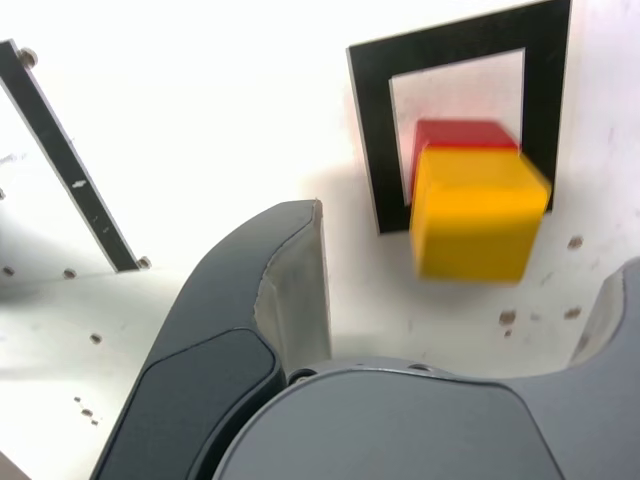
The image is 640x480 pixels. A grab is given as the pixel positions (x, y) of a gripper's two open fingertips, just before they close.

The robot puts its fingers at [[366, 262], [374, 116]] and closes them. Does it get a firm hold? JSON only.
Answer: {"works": false, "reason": "misses"}

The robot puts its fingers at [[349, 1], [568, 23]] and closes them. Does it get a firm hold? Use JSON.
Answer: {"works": false, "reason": "misses"}

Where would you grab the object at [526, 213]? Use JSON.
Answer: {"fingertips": [[376, 231], [559, 147]]}

